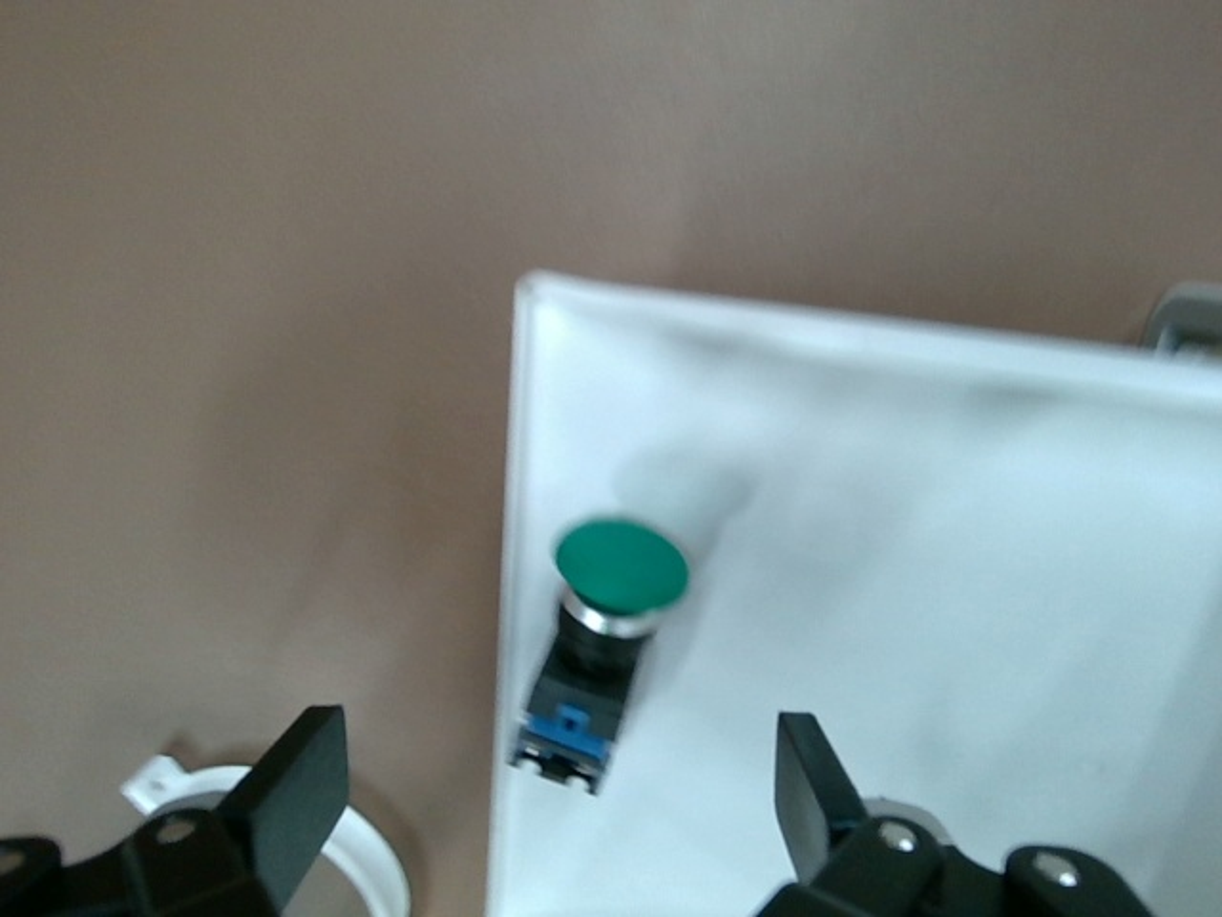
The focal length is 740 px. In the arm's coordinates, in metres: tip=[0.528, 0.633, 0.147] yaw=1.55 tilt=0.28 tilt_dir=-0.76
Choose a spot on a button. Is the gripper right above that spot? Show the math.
Button: pixel (606, 633)
Where the gripper would land: (604, 627)
Offset right in the image ≈ 0.000 m
Offset up in the image ≈ -0.004 m
Image right, in the arm's axes = (cos(yaw), sin(yaw)) = (cos(1.55), sin(1.55)) = (0.021, 1.000)
Image up, in the arm's axes = (-sin(yaw), cos(yaw)) = (-1.000, 0.021)
Move = offset right × image right + offset up × image up = 0.000 × (0.021, 1.000) + (-0.004) × (-1.000, 0.021) = (0.004, 0.000) m
New position = tip + move = (0.528, 0.633) + (0.004, 0.000) = (0.532, 0.633) m
Distance to move = √(0.004² + 0.000²) = 0.004 m
Lined up (within 0.02 m)? 0.004 < 0.02, so yes
